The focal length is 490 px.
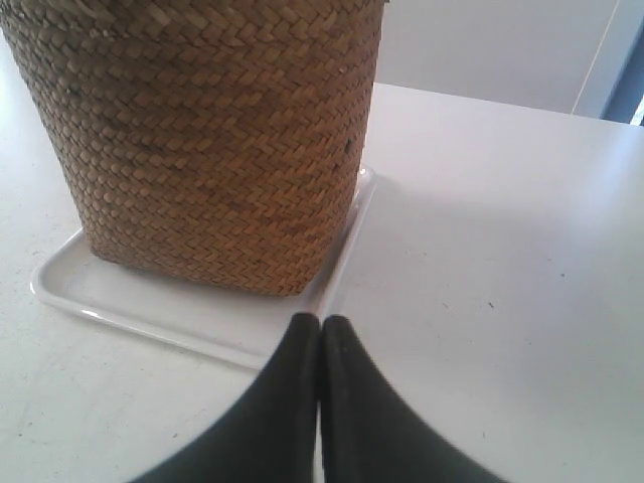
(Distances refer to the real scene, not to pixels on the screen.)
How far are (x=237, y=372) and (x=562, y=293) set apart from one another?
25.3 cm

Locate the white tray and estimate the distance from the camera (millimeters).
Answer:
(69, 287), 358 millimeters

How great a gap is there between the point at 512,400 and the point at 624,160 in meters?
0.396

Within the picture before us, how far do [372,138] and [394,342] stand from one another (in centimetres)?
30.8

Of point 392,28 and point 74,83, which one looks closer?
point 74,83

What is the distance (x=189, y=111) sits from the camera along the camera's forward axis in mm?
247

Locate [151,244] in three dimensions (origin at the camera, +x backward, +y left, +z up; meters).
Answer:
(-0.325, 0.111, -0.016)

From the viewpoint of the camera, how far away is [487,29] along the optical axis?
0.709 metres

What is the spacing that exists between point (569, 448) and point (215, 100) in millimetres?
269

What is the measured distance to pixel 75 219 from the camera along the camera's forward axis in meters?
0.424

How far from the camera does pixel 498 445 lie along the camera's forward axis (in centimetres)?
28.0

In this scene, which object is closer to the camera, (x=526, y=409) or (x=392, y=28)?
(x=526, y=409)

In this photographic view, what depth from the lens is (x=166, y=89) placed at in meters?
0.239

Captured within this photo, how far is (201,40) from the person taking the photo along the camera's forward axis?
0.725 feet

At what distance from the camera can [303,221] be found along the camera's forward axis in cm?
31.2

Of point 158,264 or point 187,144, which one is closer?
point 187,144

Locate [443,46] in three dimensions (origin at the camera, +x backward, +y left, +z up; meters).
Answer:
(-0.739, -0.181, 0.256)

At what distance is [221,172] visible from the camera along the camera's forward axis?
273 mm
